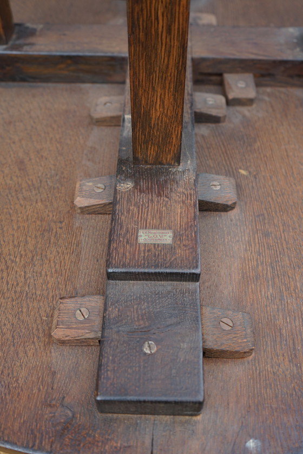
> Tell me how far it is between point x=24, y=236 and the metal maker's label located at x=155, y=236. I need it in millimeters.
130
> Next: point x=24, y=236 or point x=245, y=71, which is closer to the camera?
point x=24, y=236
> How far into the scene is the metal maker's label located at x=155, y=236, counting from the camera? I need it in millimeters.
548
